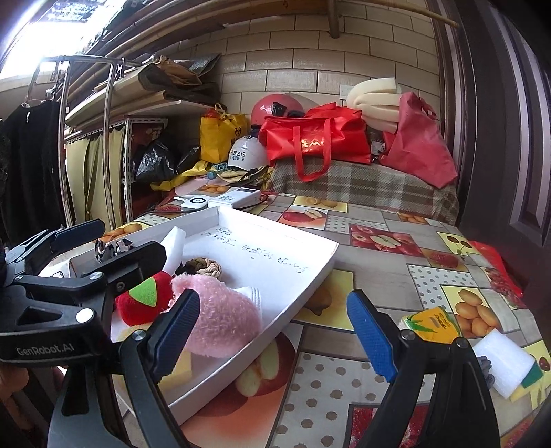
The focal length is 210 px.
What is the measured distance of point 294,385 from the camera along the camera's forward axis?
14.1cm

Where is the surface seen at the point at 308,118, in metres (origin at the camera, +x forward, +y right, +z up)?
(0.681, 0.125, 0.415)

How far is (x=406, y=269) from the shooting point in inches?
11.89

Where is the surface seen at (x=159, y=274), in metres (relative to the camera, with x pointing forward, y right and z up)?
(0.185, -0.111, -0.040)

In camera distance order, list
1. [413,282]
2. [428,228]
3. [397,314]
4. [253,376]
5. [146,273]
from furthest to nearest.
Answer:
[428,228]
[413,282]
[397,314]
[253,376]
[146,273]

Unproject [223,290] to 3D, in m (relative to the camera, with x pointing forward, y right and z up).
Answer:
(0.149, -0.036, -0.042)

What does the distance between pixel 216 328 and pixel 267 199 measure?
1.633ft

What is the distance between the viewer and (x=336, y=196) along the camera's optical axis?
73.2 centimetres

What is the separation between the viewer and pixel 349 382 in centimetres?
14.0

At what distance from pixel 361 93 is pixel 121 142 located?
1118mm

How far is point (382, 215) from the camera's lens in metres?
0.54

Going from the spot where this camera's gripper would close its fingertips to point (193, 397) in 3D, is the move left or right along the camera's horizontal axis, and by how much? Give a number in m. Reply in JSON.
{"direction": "left", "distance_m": 0.051}

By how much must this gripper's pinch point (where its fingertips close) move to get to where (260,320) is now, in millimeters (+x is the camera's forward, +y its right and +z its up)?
(23, -11, -30)

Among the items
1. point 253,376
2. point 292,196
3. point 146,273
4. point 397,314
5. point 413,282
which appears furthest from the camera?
point 292,196

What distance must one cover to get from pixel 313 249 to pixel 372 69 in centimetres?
106.0

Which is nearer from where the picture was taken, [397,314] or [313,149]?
[397,314]

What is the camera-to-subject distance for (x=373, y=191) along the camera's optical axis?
675 millimetres

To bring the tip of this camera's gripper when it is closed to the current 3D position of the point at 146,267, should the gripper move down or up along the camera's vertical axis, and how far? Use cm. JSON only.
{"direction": "up", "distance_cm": 1.8}

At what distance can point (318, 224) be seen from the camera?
0.46m

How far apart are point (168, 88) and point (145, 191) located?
0.60 meters

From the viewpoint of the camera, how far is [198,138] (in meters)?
1.11

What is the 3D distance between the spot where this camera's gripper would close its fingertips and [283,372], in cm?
8.5

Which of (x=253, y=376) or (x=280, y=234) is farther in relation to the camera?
(x=280, y=234)

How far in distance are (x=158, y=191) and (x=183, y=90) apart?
0.62 meters

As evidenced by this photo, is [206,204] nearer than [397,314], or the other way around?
[397,314]

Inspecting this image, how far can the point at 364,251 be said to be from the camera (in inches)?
14.00

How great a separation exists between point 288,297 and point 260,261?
0.272 ft
